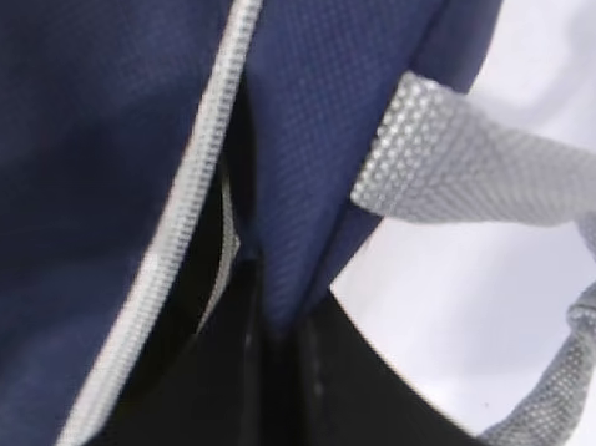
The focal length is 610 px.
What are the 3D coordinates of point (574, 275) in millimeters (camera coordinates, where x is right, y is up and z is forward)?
(132, -25, 302)

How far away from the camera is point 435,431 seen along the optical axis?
6.9 cm

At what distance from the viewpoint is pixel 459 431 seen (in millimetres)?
68

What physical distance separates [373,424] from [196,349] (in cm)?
2.8

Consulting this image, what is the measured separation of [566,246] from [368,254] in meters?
0.094

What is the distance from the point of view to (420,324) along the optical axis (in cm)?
31.4

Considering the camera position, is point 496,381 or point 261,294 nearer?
point 261,294

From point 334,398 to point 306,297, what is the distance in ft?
0.077

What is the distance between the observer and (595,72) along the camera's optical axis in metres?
0.293

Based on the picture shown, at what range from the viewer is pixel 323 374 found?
80mm

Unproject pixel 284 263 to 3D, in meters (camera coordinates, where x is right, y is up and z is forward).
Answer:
(-0.002, -0.006, 0.098)

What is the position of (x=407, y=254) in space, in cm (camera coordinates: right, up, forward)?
(5.5, -1.6, 31.3)

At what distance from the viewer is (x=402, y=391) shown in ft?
0.255

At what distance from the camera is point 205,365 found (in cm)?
8.2

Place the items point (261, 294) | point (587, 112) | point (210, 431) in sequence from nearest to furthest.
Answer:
point (210, 431) < point (261, 294) < point (587, 112)

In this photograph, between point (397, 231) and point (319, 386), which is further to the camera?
point (397, 231)

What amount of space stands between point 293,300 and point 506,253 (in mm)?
231

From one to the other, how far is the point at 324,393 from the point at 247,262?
41 millimetres

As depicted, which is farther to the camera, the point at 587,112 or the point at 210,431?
the point at 587,112

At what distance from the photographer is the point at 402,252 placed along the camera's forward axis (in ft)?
1.027

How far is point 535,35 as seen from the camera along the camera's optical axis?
0.969 feet

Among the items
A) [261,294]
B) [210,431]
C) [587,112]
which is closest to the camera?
[210,431]

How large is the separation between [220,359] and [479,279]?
0.247 meters
